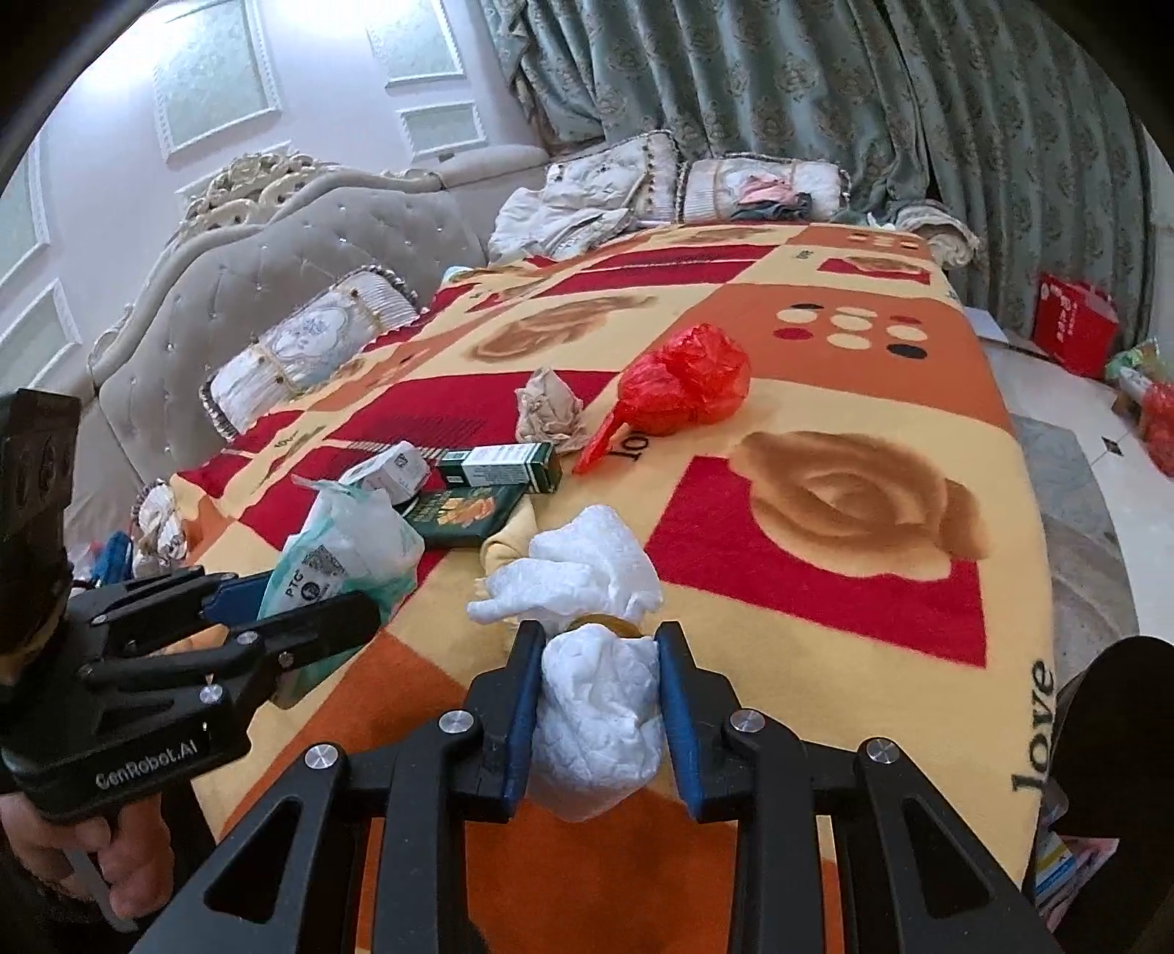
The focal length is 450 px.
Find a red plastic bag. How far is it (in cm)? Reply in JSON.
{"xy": [695, 379], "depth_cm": 24.4}
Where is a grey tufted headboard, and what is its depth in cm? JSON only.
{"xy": [242, 286], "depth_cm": 86.0}
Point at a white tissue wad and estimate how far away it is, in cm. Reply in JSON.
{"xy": [601, 726], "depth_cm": 8.7}
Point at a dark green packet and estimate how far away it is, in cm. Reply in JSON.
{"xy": [450, 518], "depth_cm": 24.4}
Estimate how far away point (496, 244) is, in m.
1.470
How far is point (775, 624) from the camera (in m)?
0.164
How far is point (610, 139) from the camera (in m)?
1.545
